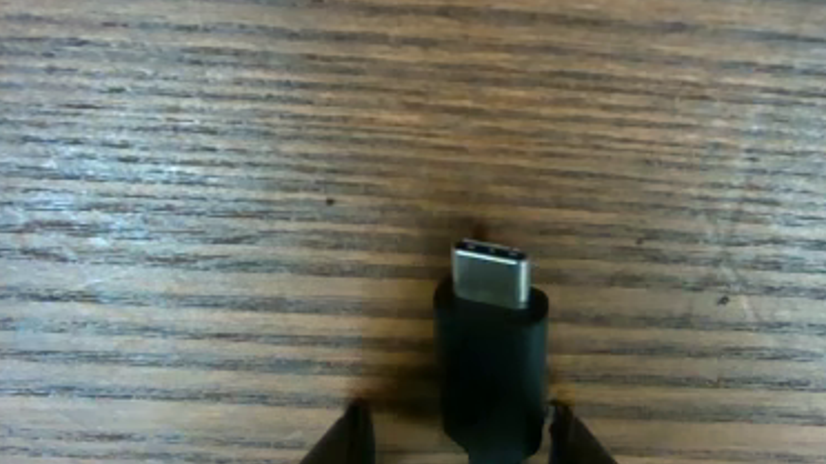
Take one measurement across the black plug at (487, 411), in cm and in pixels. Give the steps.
Actual span ≈ 1.2 cm
Edge pixels: (442, 411), (545, 411)
Span in the image = 545 - 442 = 103 px
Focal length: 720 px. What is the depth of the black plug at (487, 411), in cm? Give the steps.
Distance from the camera = focal length · actual span / span in the image = 720 · 1.2 / 103 = 8.4 cm
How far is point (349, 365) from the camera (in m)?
0.088
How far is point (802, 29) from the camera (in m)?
0.066
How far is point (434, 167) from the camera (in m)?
0.074
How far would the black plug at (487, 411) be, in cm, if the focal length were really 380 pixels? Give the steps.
Distance from the camera = focal length · actual span / span in the image = 380 · 1.2 / 103 = 4.4 cm
